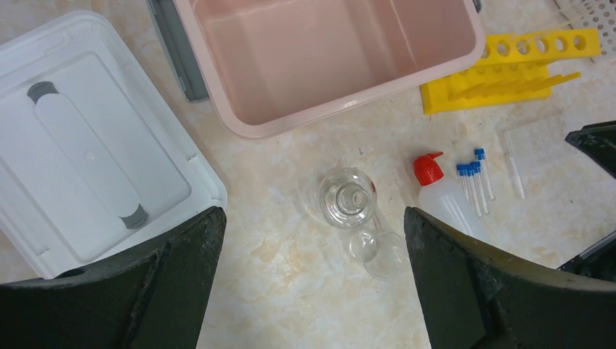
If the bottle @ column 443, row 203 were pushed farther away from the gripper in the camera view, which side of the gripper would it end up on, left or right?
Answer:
right
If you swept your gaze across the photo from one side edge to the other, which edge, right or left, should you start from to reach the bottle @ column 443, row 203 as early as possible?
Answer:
right
